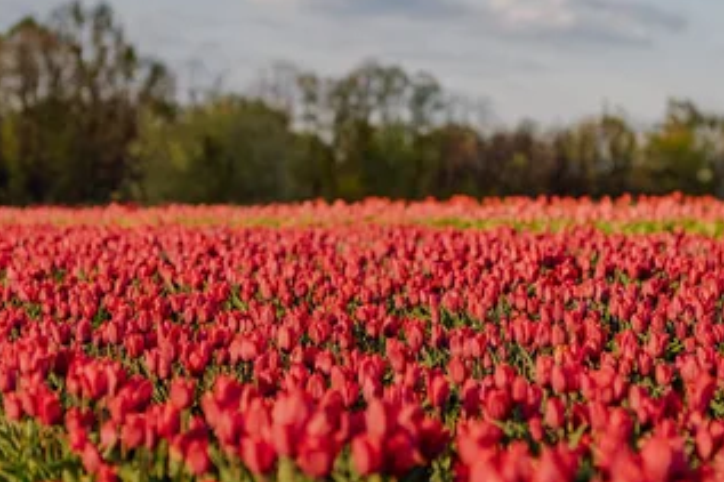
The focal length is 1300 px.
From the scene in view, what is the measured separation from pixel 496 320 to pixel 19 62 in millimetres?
46867

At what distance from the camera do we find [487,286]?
8.32m

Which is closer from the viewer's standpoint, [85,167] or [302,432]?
[302,432]

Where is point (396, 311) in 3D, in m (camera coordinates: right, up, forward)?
(0.22, -0.45, 8.29)

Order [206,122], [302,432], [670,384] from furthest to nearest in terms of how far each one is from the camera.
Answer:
[206,122], [670,384], [302,432]

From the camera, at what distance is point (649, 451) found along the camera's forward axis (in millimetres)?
3771

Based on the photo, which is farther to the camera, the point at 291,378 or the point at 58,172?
the point at 58,172

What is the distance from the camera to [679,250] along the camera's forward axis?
36.6 feet

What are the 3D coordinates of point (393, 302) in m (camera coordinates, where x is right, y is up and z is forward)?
(0.21, -0.41, 8.60)

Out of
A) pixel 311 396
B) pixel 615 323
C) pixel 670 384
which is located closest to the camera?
pixel 311 396

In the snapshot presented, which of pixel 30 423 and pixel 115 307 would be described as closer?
pixel 30 423

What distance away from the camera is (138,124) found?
49.5m

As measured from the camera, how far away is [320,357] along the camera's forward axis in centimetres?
574

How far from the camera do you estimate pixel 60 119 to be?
51548 mm

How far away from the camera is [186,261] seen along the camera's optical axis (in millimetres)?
10650

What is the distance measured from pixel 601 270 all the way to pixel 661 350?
3.24 metres

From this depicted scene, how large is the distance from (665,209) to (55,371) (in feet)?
42.5

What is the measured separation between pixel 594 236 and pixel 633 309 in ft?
16.0

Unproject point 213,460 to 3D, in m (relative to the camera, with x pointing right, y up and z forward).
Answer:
(-0.50, -0.73, 4.39)

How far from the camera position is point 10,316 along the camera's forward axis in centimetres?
749

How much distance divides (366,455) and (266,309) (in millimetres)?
3380

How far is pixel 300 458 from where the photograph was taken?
12.8 ft

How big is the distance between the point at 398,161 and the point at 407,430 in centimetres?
5117
